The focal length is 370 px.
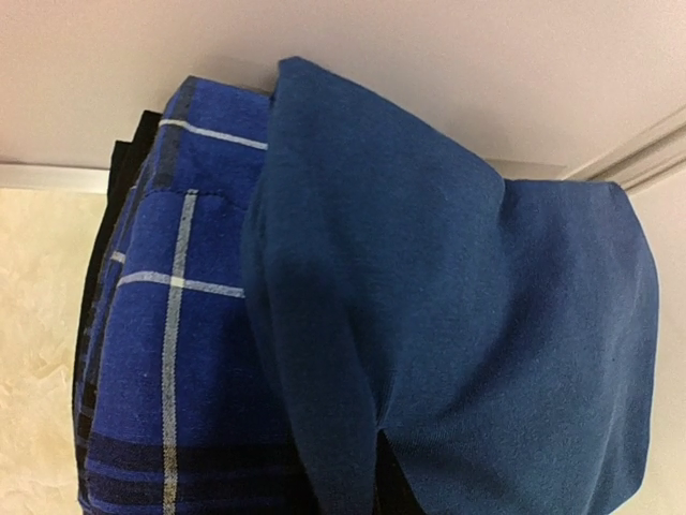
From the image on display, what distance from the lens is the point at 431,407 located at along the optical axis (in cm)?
10.0

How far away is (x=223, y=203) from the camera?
4.92 inches

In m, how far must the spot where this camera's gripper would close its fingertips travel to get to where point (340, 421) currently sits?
0.023

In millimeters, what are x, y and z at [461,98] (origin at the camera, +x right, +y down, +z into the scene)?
(65, -88, 184)

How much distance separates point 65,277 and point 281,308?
0.197 m

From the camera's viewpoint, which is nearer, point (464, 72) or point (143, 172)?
point (143, 172)

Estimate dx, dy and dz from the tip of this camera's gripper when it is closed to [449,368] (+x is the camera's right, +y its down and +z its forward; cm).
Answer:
(3.1, -1.9, 1.1)

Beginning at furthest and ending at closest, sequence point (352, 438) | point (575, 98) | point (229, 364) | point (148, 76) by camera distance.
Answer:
point (575, 98) → point (148, 76) → point (229, 364) → point (352, 438)

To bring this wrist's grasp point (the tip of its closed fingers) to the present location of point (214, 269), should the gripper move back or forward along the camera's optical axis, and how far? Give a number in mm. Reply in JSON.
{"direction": "forward", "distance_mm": 20}

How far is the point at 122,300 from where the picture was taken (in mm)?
97

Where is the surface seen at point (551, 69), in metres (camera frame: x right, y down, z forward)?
(0.110, -0.100, 0.156)

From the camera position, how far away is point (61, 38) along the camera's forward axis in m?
0.112

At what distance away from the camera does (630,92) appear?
16.4cm

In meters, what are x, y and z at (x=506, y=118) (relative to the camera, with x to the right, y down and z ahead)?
(0.100, -0.085, 0.201)

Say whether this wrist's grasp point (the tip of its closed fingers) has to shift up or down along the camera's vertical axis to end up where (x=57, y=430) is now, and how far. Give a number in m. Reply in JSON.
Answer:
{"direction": "down", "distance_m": 0.055}

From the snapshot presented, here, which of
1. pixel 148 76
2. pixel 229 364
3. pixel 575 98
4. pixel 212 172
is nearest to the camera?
pixel 229 364

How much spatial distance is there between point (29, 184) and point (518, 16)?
0.318 meters

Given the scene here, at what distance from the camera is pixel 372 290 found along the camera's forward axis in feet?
0.313

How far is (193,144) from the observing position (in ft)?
0.408

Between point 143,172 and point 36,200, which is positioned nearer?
point 143,172

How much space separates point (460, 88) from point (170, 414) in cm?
19.7

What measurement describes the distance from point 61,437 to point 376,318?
21.5 cm

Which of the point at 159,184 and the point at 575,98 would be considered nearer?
the point at 159,184

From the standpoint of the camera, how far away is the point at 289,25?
135 mm

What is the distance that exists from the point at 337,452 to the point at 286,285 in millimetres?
41

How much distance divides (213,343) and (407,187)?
0.251 feet

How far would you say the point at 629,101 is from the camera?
171mm
